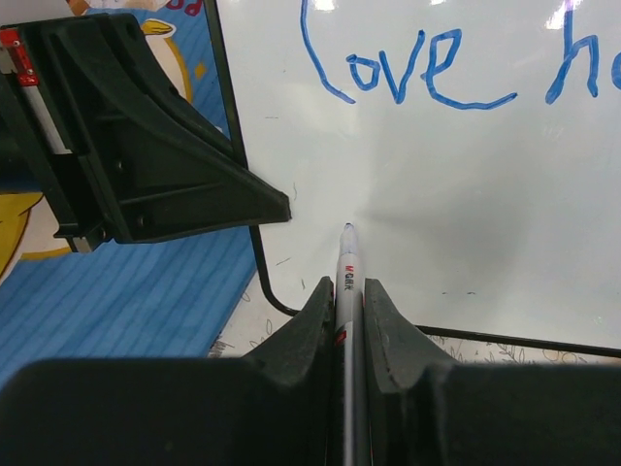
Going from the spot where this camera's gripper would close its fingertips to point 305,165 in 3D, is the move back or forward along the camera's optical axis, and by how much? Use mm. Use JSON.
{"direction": "forward", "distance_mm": 55}

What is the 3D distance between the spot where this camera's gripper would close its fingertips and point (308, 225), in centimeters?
7.8

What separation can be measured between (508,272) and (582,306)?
0.134ft

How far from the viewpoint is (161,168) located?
0.21 meters

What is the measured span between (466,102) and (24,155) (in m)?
0.19

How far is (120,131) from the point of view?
0.658ft

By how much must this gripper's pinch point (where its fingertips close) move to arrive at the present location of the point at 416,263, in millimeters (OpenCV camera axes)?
(40, -4, 63)

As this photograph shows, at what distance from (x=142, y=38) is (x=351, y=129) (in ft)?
0.39

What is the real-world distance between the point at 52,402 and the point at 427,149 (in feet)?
0.56

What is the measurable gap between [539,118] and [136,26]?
0.19 meters

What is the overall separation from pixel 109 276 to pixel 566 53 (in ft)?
0.99

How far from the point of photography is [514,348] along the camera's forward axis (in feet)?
0.78

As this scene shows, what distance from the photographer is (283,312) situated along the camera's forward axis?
260 millimetres

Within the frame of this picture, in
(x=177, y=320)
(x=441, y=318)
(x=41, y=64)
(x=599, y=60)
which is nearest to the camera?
(x=599, y=60)

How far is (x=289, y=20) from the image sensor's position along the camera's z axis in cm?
17.1

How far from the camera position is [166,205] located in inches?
8.59

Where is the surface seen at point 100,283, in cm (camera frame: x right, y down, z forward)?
(-14.6, 3.6, 31.0)

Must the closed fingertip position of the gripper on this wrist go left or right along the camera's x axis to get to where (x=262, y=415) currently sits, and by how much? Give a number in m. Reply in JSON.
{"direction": "left", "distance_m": 0.020}

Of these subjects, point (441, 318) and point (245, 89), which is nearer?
point (245, 89)

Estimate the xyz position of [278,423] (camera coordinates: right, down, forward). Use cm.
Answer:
(-0.4, 2.2, 4.9)

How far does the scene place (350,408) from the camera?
0.10 metres

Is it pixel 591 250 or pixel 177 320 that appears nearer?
pixel 591 250

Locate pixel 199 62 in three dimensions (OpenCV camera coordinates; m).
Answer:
(-0.094, -0.147, 0.373)

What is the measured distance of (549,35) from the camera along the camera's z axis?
0.14 meters

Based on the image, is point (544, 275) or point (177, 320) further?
point (177, 320)

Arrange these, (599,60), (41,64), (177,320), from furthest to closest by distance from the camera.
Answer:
(177,320)
(41,64)
(599,60)

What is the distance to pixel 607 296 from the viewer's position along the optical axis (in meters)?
0.19
